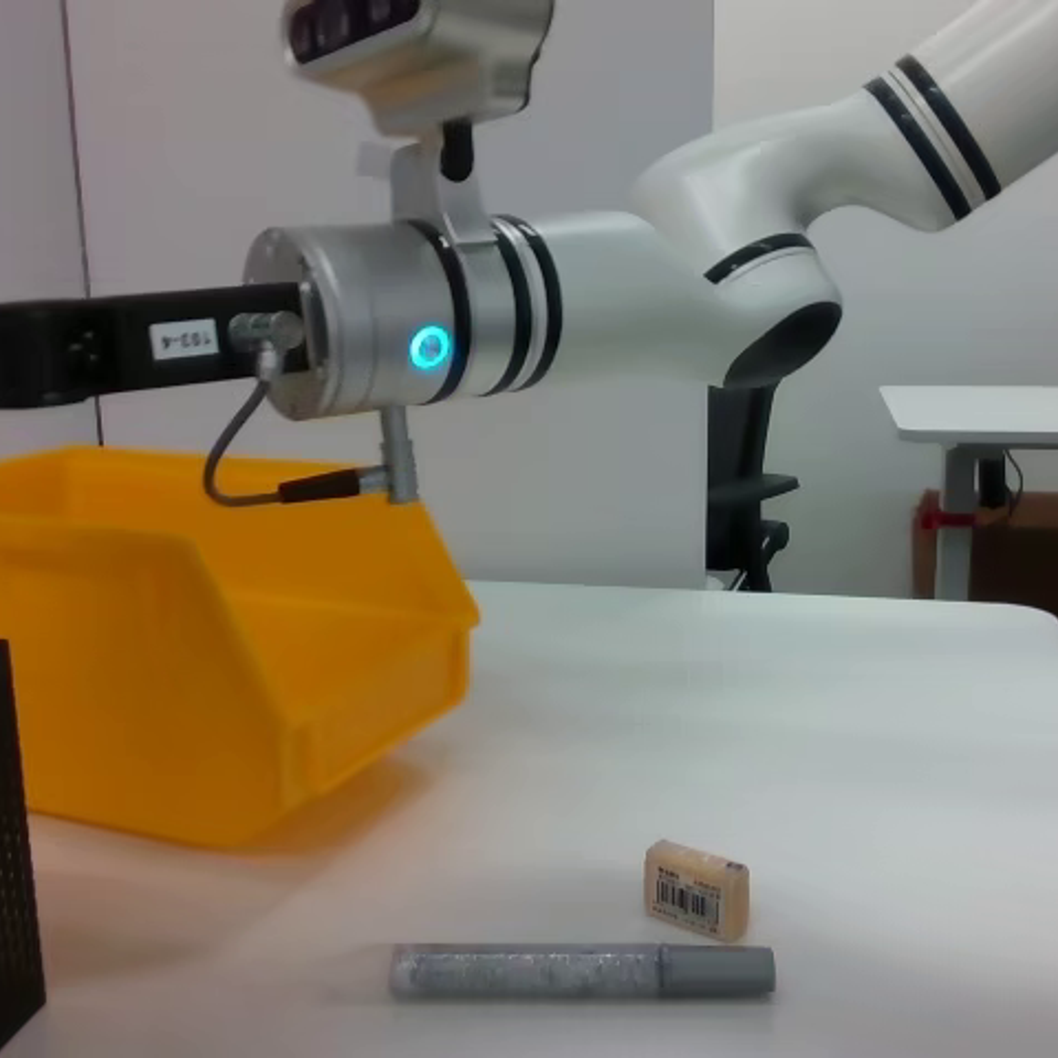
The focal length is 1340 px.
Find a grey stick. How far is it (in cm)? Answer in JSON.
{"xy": [583, 970], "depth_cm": 38.5}
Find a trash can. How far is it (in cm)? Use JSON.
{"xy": [177, 640], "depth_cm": 45.5}
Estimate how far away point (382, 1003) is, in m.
0.39
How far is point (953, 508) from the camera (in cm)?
221.8
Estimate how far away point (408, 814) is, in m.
0.51
